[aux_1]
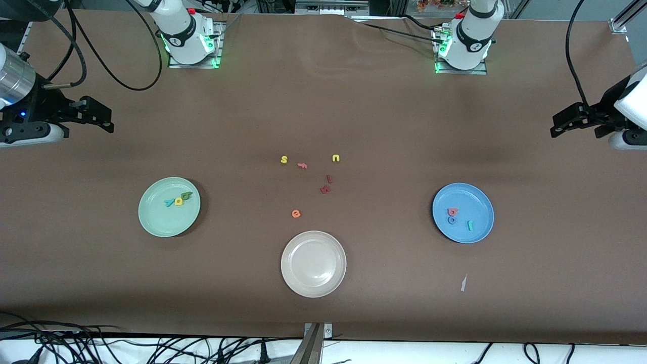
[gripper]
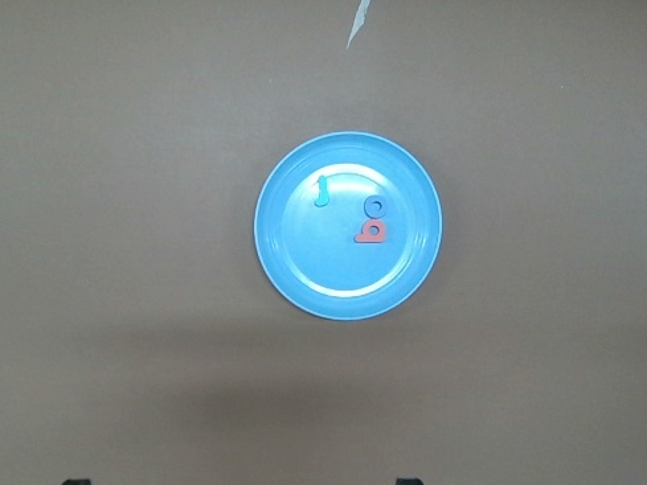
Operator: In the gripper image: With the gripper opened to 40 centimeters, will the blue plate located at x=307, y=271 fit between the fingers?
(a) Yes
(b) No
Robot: a
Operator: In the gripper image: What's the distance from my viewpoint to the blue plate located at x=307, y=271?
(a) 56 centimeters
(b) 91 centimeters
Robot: a
